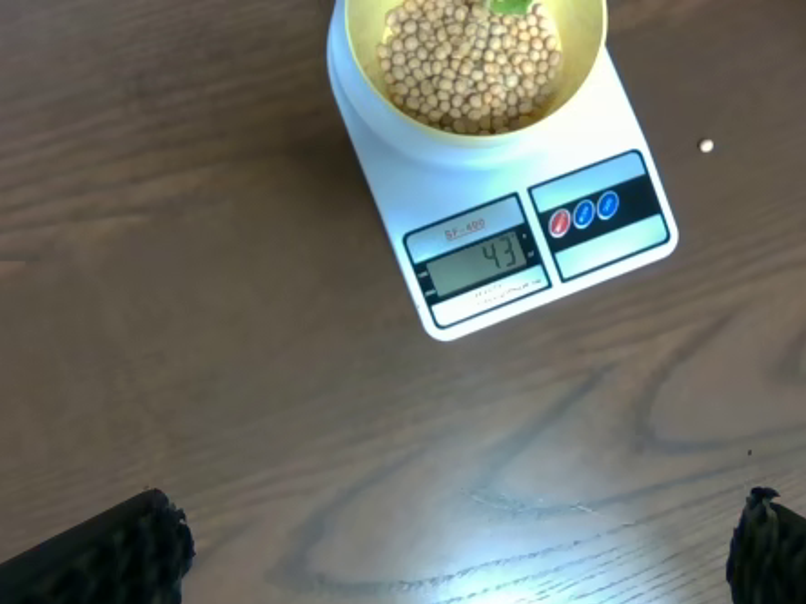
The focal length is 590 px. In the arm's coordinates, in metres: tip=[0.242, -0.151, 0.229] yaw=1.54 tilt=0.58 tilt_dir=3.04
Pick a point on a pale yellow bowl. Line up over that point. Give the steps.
Pale yellow bowl: pixel (579, 57)
Going straight down, the gripper lands at: (442, 438)
Gap right in the picture ≈ 0.063 m
Gap up in the picture ≈ 0.187 m
Picture right, in the arm's axes = (cos(yaw), sin(yaw)) = (cos(1.54), sin(1.54)) = (0.031, 1.000)
Picture up, in the arm's axes = (-sin(yaw), cos(yaw)) = (-1.000, 0.031)
Move = gap right × picture right + gap up × picture up = 0.063 × (0.031, 1.000) + 0.187 × (-1.000, 0.031) = (-0.185, 0.069) m
New position = tip + move = (0.242, -0.151) + (-0.185, 0.069) = (0.057, -0.082) m
Length of the move = √((-0.185)² + 0.069²) = 0.197 m
Lined up before the move (within 0.02 m)? 0.197 ≥ 0.02, so no
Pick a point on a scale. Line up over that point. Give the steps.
Scale: pixel (523, 218)
Going straight down, the gripper lands at: (442, 438)
Gap right in the picture ≈ 0.041 m
Gap up in the picture ≈ 0.119 m
Picture right, in the arm's axes = (cos(yaw), sin(yaw)) = (cos(1.54), sin(1.54)) = (0.031, 1.000)
Picture up, in the arm's axes = (-sin(yaw), cos(yaw)) = (-1.000, 0.031)
Move = gap right × picture right + gap up × picture up = 0.041 × (0.031, 1.000) + 0.119 × (-1.000, 0.031) = (-0.118, 0.045) m
New position = tip + move = (0.242, -0.151) + (-0.118, 0.045) = (0.124, -0.106) m
Length of the move = √((-0.118)² + 0.045²) = 0.126 m
Lined up before the move (within 0.02 m)? 0.126 ≥ 0.02, so no
